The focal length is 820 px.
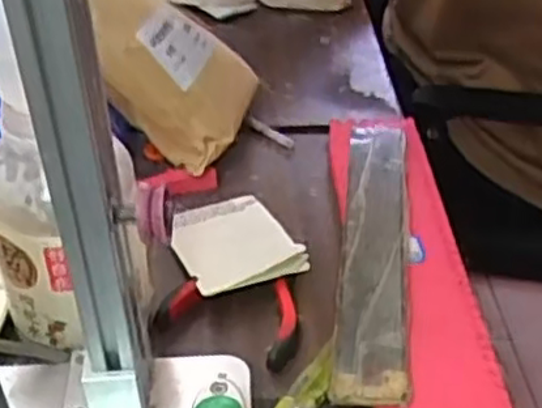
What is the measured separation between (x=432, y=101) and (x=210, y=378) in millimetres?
429

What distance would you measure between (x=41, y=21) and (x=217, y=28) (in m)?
0.49

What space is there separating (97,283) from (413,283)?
0.713ft

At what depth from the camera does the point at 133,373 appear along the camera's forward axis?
39.2 centimetres

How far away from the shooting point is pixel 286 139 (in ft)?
2.13

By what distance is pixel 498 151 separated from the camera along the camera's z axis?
0.82m

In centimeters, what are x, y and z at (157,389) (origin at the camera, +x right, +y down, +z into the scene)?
(-5.9, 9.7, 43.7)

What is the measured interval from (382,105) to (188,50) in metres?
0.18

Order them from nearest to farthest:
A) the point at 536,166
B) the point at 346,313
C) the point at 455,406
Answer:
the point at 455,406, the point at 346,313, the point at 536,166

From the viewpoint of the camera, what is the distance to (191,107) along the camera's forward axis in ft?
1.93

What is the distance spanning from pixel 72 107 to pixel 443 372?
0.25 m

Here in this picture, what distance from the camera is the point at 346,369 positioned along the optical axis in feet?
1.49

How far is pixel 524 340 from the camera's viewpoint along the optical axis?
133.1 cm

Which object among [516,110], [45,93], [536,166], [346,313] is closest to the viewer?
[45,93]

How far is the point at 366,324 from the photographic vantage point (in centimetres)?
47.4

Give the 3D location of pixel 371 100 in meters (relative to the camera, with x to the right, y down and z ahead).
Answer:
(0.085, -0.087, 0.697)

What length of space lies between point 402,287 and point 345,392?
9.1 centimetres

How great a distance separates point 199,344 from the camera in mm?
492

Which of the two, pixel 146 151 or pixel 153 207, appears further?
pixel 146 151

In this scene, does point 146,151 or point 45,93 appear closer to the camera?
point 45,93

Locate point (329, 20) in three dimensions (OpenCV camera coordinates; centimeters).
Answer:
(5.6, -17.2, 79.0)

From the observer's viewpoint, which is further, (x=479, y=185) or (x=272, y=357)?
(x=479, y=185)

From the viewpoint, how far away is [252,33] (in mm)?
754
